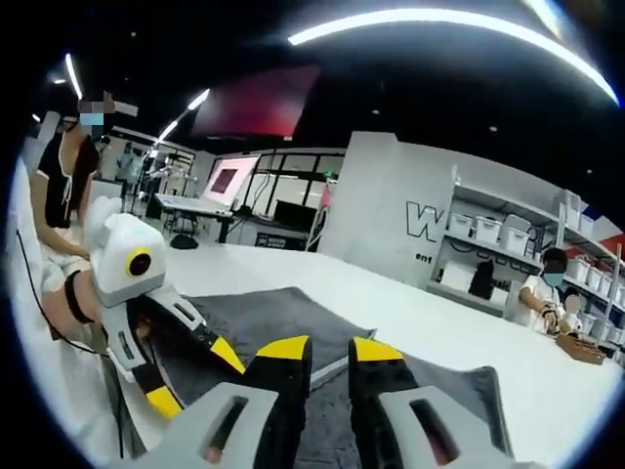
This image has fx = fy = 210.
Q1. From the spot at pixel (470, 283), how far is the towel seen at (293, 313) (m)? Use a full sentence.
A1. The towel seen at (293, 313) lies at a distance from the spot at pixel (470, 283) of about 2.29 metres.

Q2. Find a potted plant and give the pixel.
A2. There isn't a potted plant in this view.

